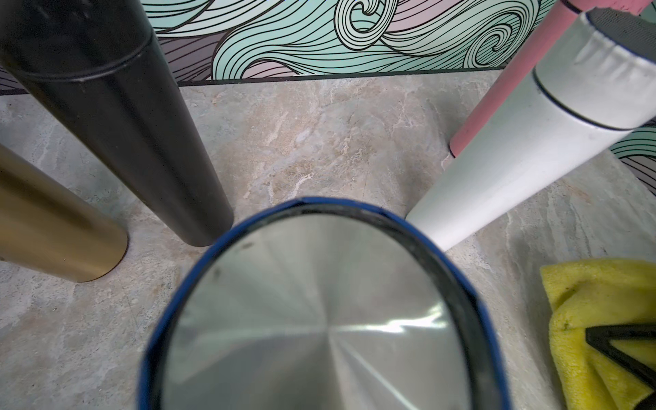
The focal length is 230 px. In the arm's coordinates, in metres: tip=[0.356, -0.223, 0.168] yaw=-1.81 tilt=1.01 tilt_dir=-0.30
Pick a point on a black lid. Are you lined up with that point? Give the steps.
Black lid: pixel (60, 37)
Where the gripper would land, going straight down: (306, 348)
Offset right in the picture ≈ -0.110 m
Offset up in the picture ≈ 0.095 m
Picture right, in the arm's axes = (cos(yaw), sin(yaw)) = (cos(-1.81), sin(-1.81)) = (-0.237, -0.972)
Picture up, in the arm's axes = (-sin(yaw), cos(yaw)) = (0.972, -0.237)
Move = offset right × picture right + offset up × picture up = -0.110 × (-0.237, -0.972) + 0.095 × (0.972, -0.237) = (0.118, 0.084) m
Goal = tip + move = (0.356, -0.223) + (0.118, 0.084) = (0.474, -0.139) m
Distance to move = √(0.118² + 0.084²) = 0.145 m
Lined up (within 0.02 m)? 0.145 ≥ 0.02, so no
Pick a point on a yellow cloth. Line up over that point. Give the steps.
Yellow cloth: pixel (595, 387)
Where the gripper would land, going straight down: (306, 348)
Offset right in the picture ≈ 0.270 m
Offset up in the picture ≈ -0.031 m
Picture right, in the arm's axes = (cos(yaw), sin(yaw)) = (cos(-1.81), sin(-1.81)) = (-0.237, -0.972)
Picture up, in the arm's axes = (-sin(yaw), cos(yaw)) = (0.972, -0.237)
Move = offset right × picture right + offset up × picture up = 0.270 × (-0.237, -0.972) + (-0.031) × (0.972, -0.237) = (-0.094, -0.255) m
Goal = tip + move = (0.356, -0.223) + (-0.094, -0.255) = (0.262, -0.478) m
Distance to move = √((-0.094)² + (-0.255)²) = 0.272 m
Lined up before moving (within 0.02 m)? 0.272 ≥ 0.02, so no
